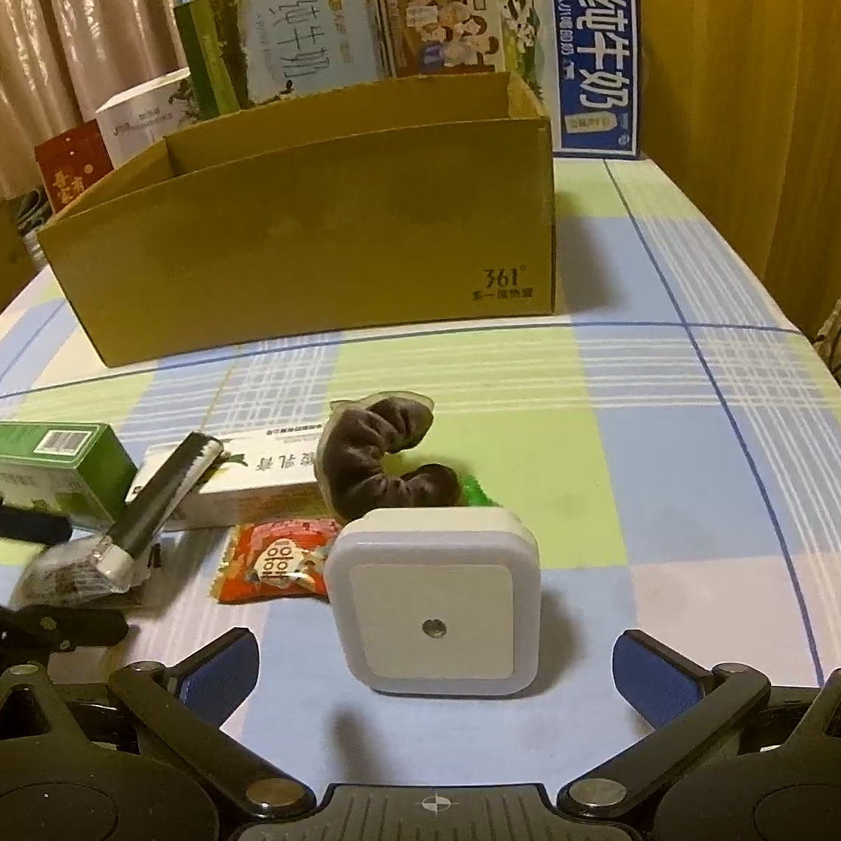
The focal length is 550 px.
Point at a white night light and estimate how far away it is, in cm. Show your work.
Location: (437, 604)
Opposite edges: (329, 599), (541, 603)
Span in the image = sqrt((541 - 329)^2 + (603 - 599)^2) = 212 px
Real span ≈ 6.6 cm
Depth = focal length * real span / span in the image = 550 * 6.6 / 212 = 17.1 cm
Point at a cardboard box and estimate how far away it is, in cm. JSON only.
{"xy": [320, 237], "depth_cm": 29.0}
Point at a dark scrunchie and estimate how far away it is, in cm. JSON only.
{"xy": [378, 457], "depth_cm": 20.7}
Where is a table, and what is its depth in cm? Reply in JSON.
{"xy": [695, 464], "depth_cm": 24.6}
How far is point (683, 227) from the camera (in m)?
0.406
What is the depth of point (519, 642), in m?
0.170
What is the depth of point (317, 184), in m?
0.263
